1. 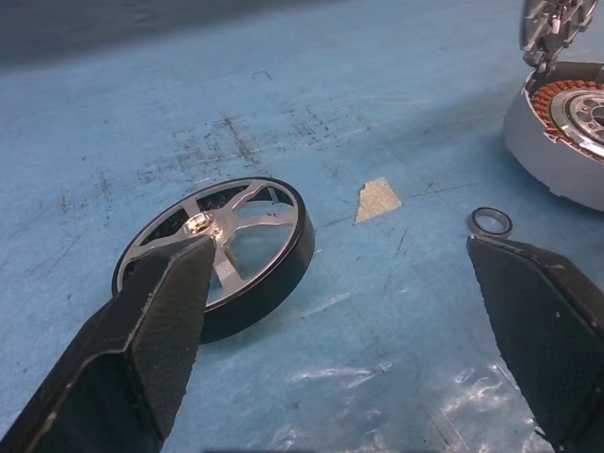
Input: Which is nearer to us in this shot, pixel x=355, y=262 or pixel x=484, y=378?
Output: pixel x=484, y=378
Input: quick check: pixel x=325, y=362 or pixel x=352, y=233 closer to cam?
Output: pixel x=325, y=362
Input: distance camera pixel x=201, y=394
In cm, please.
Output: 13.6
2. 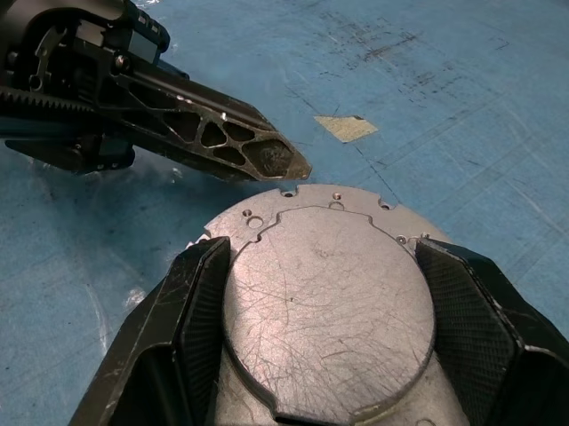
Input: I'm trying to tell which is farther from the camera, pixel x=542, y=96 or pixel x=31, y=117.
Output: pixel x=542, y=96
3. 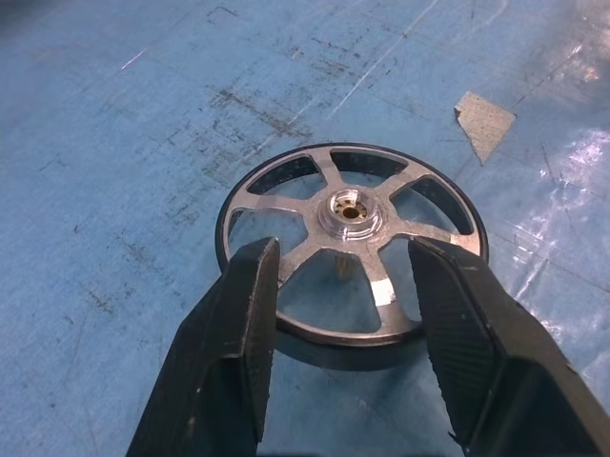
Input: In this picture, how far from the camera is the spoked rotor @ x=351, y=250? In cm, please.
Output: 12.0
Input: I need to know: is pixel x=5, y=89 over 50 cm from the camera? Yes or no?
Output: No.
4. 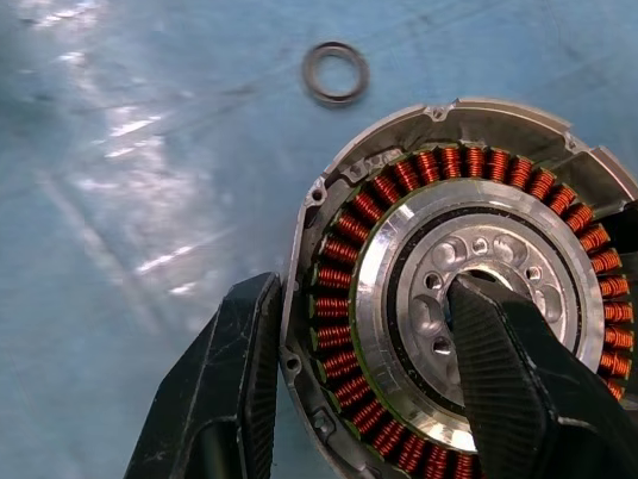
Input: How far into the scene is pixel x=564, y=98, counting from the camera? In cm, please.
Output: 15.4
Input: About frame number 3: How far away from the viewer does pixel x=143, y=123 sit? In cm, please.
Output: 18.6
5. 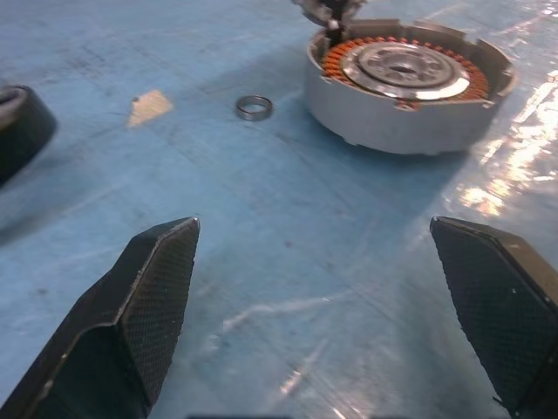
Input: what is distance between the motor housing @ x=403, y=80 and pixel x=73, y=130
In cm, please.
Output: 16.2
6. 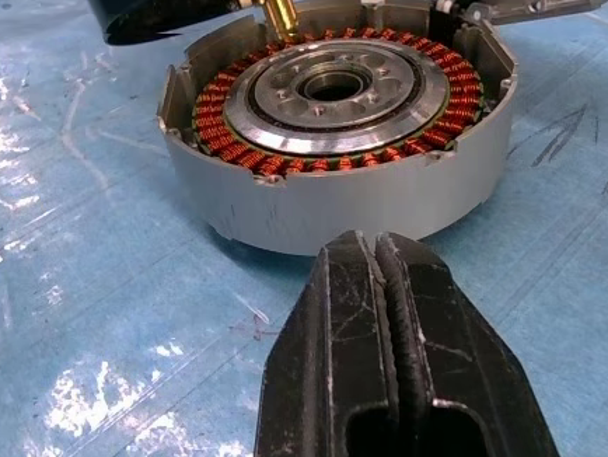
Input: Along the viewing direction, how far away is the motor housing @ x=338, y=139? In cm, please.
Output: 13.1
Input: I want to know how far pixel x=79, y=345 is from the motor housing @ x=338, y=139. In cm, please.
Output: 7.6
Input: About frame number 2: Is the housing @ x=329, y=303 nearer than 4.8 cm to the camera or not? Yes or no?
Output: No.
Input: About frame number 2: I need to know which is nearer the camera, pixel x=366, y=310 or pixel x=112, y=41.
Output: pixel x=366, y=310
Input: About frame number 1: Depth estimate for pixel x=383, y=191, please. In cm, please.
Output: 20.4
